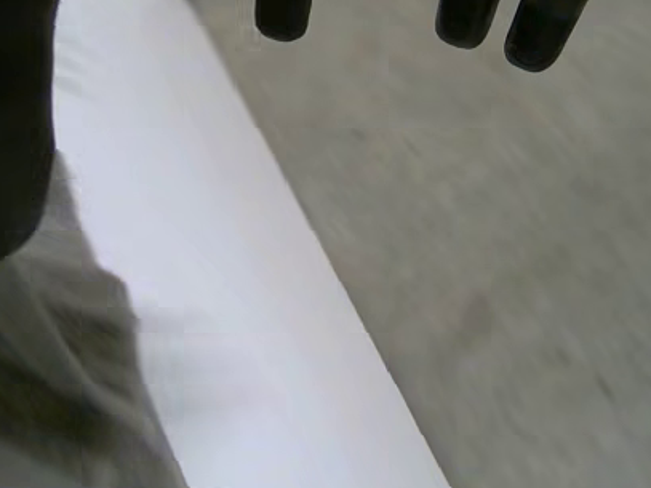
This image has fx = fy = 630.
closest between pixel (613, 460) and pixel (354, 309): pixel (613, 460)
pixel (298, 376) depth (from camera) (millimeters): 483
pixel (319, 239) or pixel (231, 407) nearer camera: pixel (231, 407)
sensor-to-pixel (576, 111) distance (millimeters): 608
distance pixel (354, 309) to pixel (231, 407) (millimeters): 306
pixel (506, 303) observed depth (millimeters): 615
